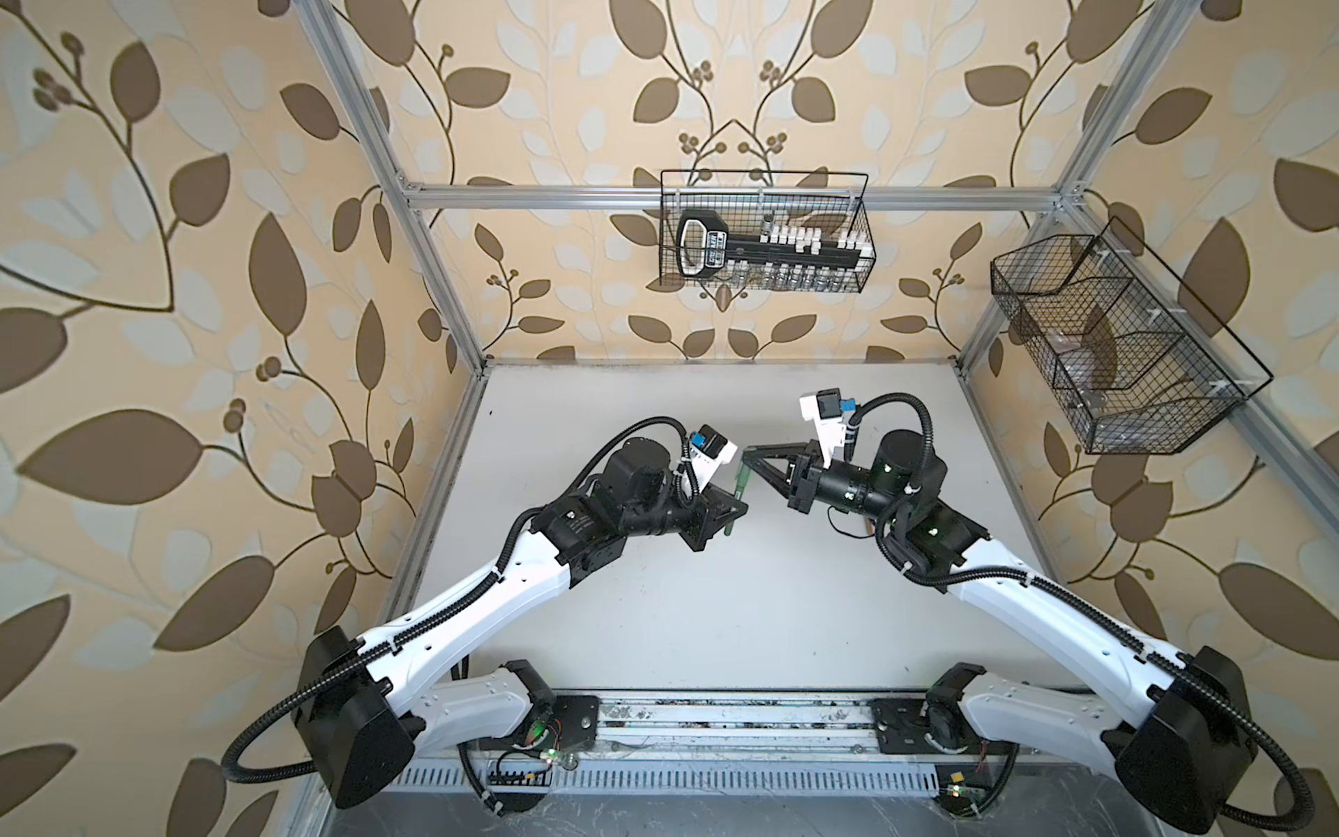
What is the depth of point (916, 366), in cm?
121.5
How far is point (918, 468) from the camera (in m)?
0.541
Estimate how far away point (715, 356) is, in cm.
125.4
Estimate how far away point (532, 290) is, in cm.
110.6
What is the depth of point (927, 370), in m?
1.207
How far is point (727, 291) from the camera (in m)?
1.109
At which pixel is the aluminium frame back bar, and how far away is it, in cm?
(647, 198), 91.2 cm
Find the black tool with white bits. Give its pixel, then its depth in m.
(706, 248), 0.852 m
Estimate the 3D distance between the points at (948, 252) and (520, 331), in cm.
93.9
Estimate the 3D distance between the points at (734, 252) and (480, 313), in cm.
63.2
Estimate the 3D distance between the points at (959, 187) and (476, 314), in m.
1.016
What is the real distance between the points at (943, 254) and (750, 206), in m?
0.423
